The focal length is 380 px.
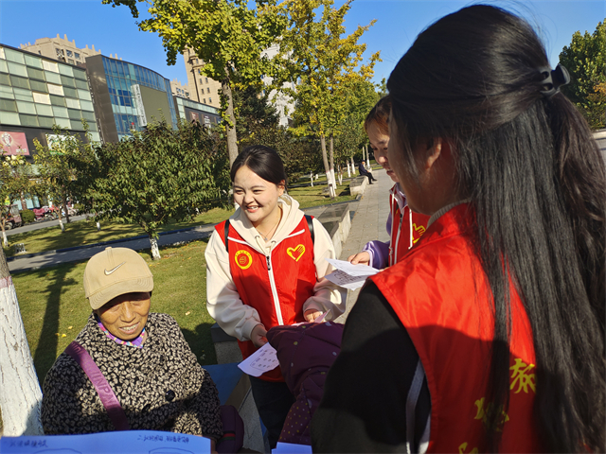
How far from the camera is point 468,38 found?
2.49 ft

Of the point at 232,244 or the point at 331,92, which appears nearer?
the point at 232,244

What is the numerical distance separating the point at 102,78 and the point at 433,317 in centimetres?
6086

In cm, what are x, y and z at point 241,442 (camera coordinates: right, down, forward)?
(-33, 117, 208)

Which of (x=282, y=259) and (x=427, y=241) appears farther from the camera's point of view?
(x=282, y=259)

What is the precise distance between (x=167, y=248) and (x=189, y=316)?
257 inches

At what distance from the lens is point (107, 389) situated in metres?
1.66

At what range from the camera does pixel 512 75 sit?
74 centimetres

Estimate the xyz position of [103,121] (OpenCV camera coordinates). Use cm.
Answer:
(-2757, -1460, 5300)

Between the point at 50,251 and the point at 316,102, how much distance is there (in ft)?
39.3

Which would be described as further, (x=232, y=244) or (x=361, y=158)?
(x=361, y=158)

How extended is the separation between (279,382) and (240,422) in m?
0.40

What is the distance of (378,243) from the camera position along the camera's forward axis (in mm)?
2686

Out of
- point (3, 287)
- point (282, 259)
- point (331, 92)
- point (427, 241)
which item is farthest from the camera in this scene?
point (331, 92)

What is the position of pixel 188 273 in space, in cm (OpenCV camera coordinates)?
(-248, 102, 833)

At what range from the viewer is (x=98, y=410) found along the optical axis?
1.64 m

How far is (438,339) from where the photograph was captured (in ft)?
2.25

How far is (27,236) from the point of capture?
20.6 metres

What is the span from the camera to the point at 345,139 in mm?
27844

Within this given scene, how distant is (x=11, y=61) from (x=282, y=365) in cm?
5101

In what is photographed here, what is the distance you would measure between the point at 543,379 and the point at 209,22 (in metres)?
8.54

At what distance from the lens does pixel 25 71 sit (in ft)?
134

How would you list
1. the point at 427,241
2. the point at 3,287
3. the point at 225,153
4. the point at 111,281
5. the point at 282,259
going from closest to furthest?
1. the point at 427,241
2. the point at 111,281
3. the point at 282,259
4. the point at 3,287
5. the point at 225,153
